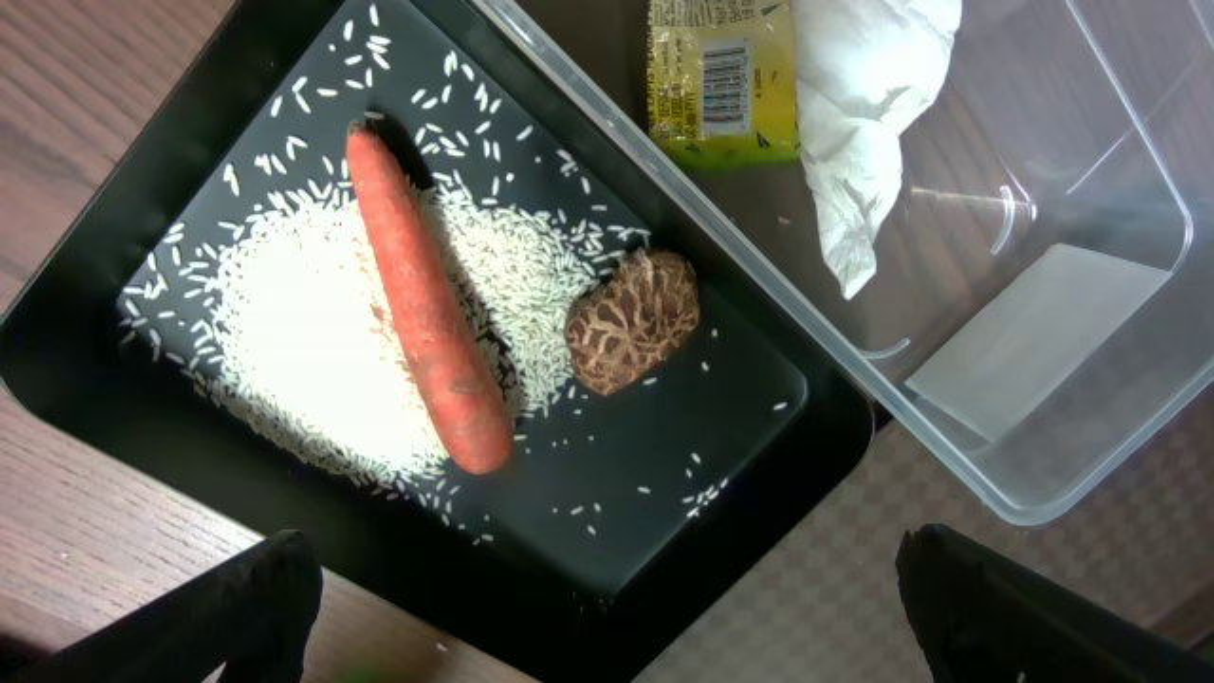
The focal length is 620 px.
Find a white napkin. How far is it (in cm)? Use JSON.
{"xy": [875, 44], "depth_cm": 21.8}
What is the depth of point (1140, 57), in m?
0.266
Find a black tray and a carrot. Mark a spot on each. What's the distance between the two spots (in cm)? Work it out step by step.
Black tray: at (571, 600), depth ≈ 30.9 cm
Carrot: at (458, 387), depth ≈ 22.9 cm
Offset across the image ≈ 11.9 cm
Depth offset = 30.9 − 22.9 = 8.0 cm
Straight-line distance = √(offset across the image² + depth offset²) = √(11.9² + 8.0²) = 14.3 cm
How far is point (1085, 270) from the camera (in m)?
0.255
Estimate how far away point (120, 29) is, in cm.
19.9
